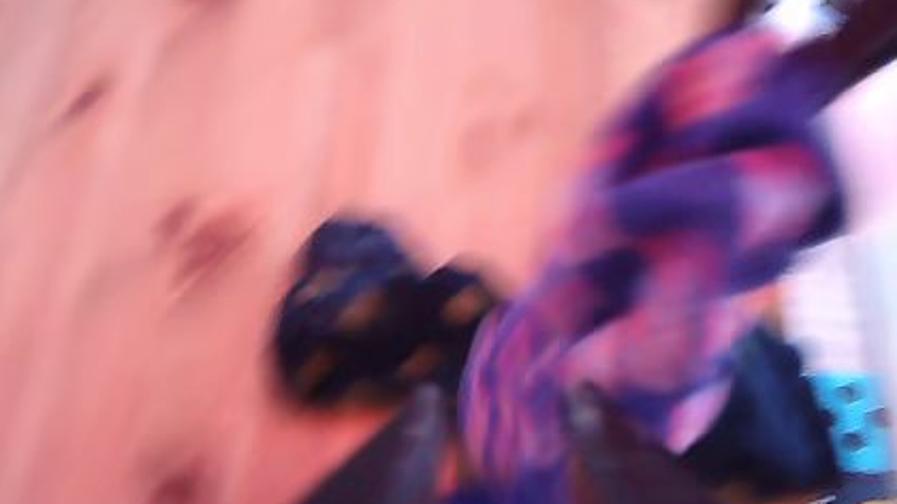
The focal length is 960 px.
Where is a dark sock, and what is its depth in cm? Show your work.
Location: (372, 302)
Edge pixels: (339, 402), (409, 258)
Size in pixels = √((409 − 339)² + (402 − 258)²) = 160 px
True size ≈ 7.6 cm
Depth = focal length × true size ÷ size in pixels = 960 × 7.6 ÷ 160 = 45.6 cm
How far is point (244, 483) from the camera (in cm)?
45.2
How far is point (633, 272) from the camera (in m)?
0.158
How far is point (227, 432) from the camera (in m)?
0.465
